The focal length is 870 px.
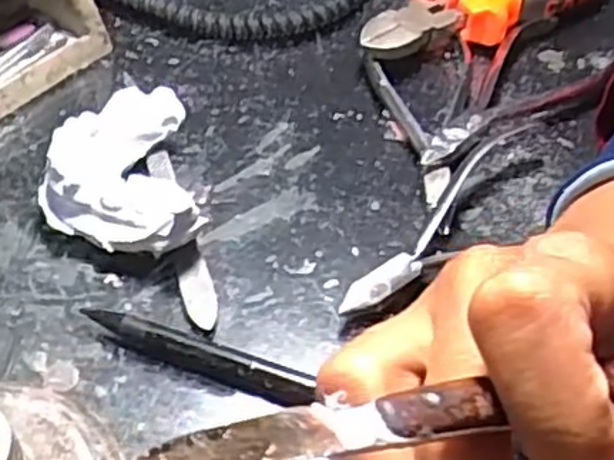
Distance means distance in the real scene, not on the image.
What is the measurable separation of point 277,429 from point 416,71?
304mm

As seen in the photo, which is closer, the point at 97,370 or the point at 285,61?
the point at 97,370

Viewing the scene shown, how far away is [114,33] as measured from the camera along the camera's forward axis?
420mm

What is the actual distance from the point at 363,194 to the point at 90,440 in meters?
0.161

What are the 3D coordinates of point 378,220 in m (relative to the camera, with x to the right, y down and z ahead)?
(0.029, -0.004, 0.350)

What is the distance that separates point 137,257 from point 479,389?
7.88 inches

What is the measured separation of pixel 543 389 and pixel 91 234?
8.57 inches

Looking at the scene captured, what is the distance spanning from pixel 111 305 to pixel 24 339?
32 millimetres

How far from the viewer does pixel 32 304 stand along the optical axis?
31.9 cm

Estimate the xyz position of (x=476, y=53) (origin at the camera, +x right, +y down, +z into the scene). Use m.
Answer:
(0.082, -0.085, 0.414)

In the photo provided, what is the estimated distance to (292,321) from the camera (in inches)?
12.66

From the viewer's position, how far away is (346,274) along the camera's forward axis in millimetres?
334

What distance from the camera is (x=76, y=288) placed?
32.4 cm

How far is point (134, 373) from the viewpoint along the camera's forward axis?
0.303m

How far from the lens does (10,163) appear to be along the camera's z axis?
360 millimetres

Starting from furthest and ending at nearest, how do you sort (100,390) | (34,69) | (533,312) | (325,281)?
1. (34,69)
2. (325,281)
3. (100,390)
4. (533,312)

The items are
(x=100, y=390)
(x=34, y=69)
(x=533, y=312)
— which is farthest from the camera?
(x=34, y=69)

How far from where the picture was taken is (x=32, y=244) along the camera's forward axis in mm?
336

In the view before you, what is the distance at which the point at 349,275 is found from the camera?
1.096 feet

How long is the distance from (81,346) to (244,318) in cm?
5.9

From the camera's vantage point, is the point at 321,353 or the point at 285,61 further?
the point at 285,61

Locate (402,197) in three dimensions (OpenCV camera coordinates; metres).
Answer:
(0.039, -0.014, 0.357)
